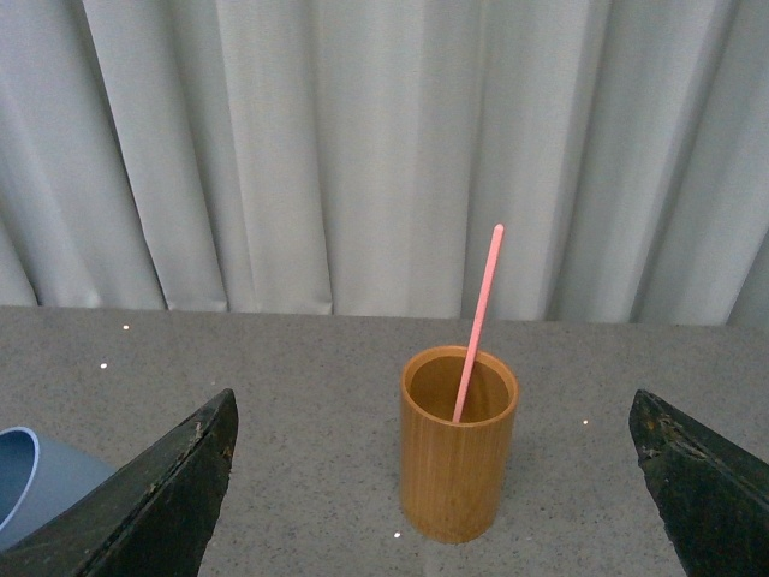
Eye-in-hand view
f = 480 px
| approach-axis distance from the fingertips to the pink chopstick at (498, 235) | 10 inches |
| the pink chopstick at (498, 235) L/R of the jaws | Right |
